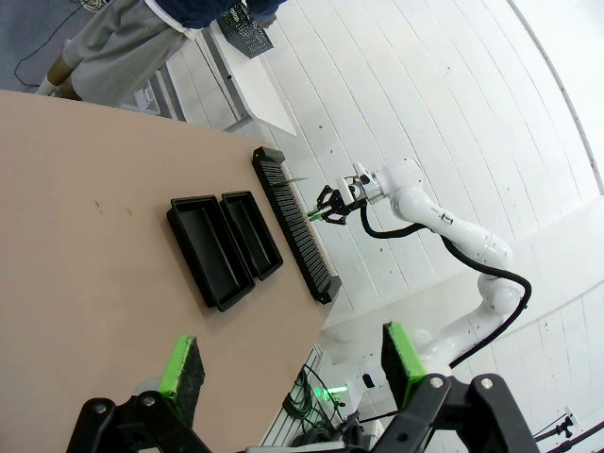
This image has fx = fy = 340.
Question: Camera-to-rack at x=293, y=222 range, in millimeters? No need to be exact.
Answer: Its depth is about 989mm.

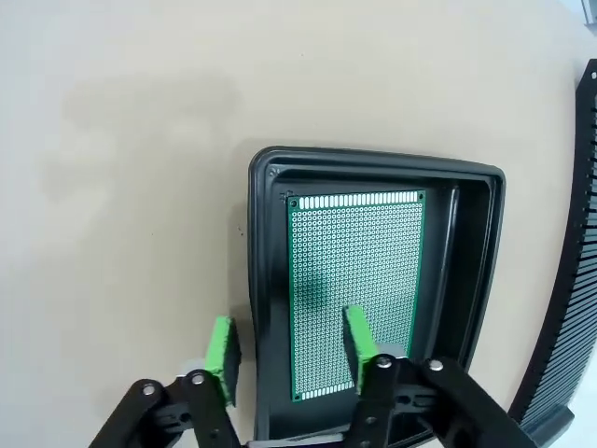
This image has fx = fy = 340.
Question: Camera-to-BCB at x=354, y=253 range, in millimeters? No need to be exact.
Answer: Its depth is about 170mm.

